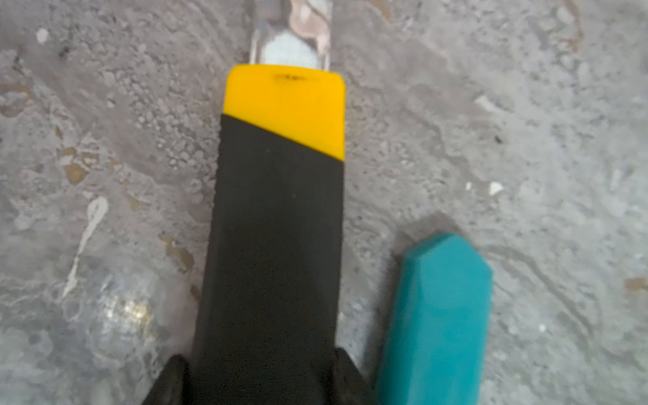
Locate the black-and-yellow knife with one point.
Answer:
(274, 230)

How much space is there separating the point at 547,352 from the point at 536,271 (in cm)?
2.3

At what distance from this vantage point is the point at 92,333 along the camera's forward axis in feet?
0.289

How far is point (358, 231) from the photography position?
10.0 centimetres

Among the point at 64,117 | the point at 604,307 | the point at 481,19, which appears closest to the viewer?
the point at 64,117

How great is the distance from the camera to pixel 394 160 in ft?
0.326

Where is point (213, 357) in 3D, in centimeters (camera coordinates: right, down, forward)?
(-2.5, 3.2, 7.6)

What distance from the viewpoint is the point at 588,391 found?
12.5 cm

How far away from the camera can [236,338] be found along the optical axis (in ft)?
0.251

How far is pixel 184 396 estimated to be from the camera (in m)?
0.081

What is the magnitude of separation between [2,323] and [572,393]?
0.542 feet

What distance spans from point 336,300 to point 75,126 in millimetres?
77

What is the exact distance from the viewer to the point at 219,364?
76 mm

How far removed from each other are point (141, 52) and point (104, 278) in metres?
0.057

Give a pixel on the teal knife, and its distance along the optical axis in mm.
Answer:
[435, 326], 99 mm

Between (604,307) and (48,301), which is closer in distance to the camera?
(48,301)

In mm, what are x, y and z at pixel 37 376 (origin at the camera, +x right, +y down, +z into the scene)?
(-79, 45, 86)

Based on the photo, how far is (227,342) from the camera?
3.00 inches

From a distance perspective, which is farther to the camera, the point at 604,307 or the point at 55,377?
the point at 604,307
